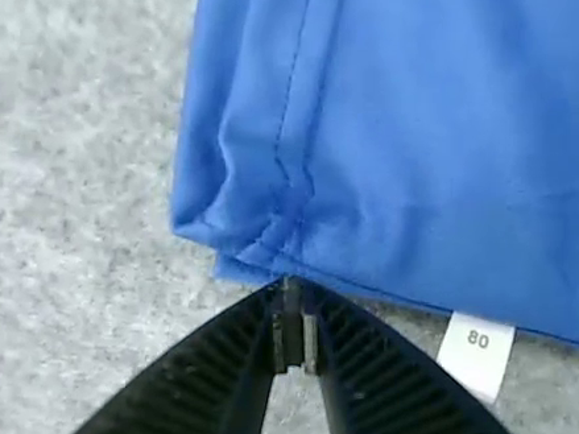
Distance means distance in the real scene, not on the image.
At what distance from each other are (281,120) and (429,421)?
71 mm

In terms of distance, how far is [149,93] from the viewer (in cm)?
13.5

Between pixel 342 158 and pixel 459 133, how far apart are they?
0.027 metres

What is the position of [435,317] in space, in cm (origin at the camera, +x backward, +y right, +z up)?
(-14.3, 3.5, -2.4)

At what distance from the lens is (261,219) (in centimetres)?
13.1

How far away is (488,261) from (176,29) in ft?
0.287

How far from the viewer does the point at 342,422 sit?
9.1 cm

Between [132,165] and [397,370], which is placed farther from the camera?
[132,165]

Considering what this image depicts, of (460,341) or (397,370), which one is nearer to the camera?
(397,370)

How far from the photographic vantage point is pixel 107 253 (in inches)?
5.64

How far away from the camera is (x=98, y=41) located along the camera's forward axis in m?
0.133

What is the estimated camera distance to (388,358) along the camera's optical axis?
0.102m

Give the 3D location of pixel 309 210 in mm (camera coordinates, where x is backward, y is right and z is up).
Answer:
(-134, 4, 1)

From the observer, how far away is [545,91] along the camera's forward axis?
0.422 feet

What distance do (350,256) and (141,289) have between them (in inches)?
1.97

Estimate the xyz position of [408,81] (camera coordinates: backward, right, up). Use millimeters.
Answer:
(-130, 26, 30)

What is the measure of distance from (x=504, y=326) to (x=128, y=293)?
8.9 cm

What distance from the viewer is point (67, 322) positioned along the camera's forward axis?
0.147 metres

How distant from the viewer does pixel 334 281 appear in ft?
0.439

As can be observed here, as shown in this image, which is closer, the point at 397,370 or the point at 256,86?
the point at 397,370

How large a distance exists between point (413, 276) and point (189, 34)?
0.074m
